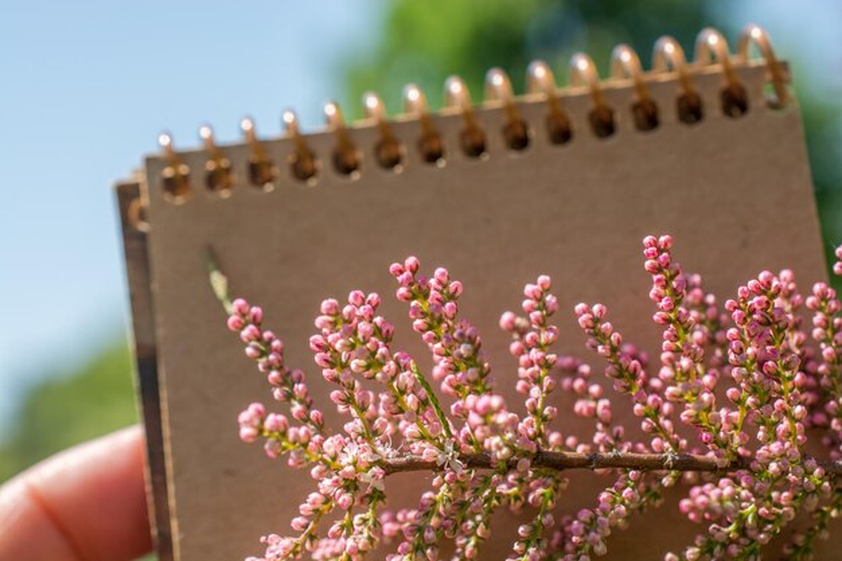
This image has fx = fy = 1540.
depth from camera for the spiral wire coil at pixel [503, 100]
In centimeters, please. A rough figure will do. Write numbers in words.
twenty-two centimetres
depth from camera for the spot at [713, 147]
In centimeters, please. A rough figure will do. Write numbers in words.
twenty-two centimetres
depth from camera for the spot at [405, 140]
In centimeters, please. A rough figure will do. Write numbers in words.
twenty-three centimetres
depth from camera for the spot at [151, 332]
In centimeters, please. A rough figure will do. Write numbers in words.
twenty-three centimetres
depth from camera for the spot at [392, 194]
In centimeters, please. A rough figure will do. Write numbers in words.
twenty-three centimetres
If I drew a straight line from the spot at [151, 332] to the spiral wire coil at pixel [503, 100], how long would it be (centimeters)? A rough figure will do. Write numbers in words.
six centimetres
Roughly how far is the spot at [713, 147] from the spot at [405, 140] in the actual scene (centimeters)? A rough figure will do. Write numbers in words.
four centimetres
